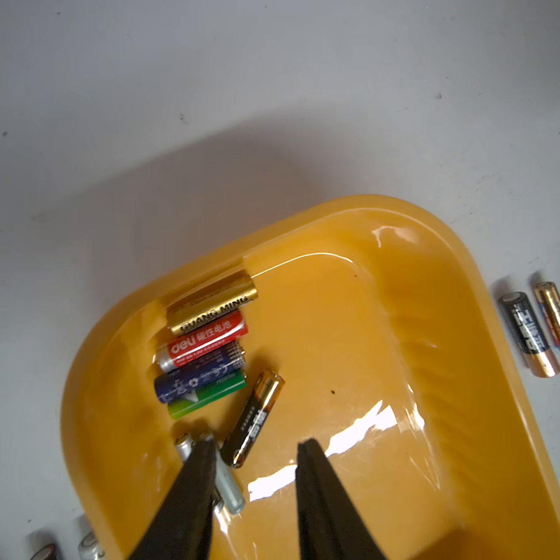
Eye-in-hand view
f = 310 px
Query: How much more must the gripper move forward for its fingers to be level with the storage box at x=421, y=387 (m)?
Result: 0.072 meters
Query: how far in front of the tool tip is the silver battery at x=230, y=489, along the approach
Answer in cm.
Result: 4.1 centimeters
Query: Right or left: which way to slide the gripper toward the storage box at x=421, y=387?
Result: right
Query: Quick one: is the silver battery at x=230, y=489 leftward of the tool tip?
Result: yes
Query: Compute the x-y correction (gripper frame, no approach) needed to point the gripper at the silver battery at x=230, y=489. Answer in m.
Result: 0.016 meters left and 0.086 meters down
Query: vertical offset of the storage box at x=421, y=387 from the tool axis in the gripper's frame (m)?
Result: 0.048 meters down
